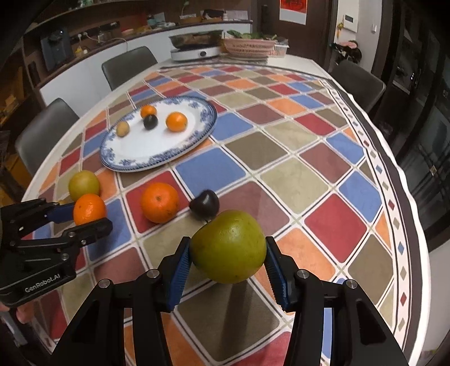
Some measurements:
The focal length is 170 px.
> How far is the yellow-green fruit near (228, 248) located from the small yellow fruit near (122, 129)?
29.6 cm
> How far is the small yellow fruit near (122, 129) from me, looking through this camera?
25.9 cm
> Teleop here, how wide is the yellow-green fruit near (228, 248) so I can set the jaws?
4.4 cm
